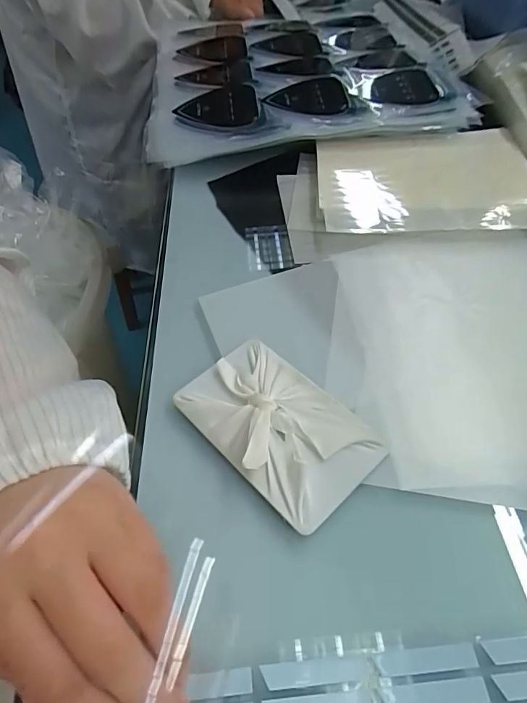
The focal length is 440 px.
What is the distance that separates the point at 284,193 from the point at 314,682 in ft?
1.273

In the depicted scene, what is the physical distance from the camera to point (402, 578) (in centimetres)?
20.3

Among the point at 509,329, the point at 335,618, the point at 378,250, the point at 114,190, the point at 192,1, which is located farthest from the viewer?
the point at 114,190

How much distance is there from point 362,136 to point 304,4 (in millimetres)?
531

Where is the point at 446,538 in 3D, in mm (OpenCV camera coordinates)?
(88, 90, 213)

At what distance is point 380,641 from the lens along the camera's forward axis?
0.188 meters

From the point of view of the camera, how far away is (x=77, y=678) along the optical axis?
0.152m

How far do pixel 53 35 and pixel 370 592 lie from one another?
0.883m

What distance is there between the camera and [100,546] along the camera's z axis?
0.170 meters

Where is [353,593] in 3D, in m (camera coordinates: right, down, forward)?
(0.041, 0.110, 0.200)

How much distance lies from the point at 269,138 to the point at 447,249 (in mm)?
196

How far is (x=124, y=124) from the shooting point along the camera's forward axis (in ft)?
2.661

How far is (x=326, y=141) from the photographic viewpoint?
422 mm

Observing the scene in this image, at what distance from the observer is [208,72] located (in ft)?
1.578

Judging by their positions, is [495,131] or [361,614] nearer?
[361,614]

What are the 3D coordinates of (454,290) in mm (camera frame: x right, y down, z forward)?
(138, -44, 318)

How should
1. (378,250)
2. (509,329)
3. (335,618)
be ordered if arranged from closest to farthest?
(335,618)
(509,329)
(378,250)

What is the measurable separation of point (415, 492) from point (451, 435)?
42mm

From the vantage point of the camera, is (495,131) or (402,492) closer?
(402,492)

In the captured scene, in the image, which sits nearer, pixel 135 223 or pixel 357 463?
pixel 357 463

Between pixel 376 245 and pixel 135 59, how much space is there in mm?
538

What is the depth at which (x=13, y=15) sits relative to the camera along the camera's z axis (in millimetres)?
769

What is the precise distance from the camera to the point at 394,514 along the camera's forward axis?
0.725 feet
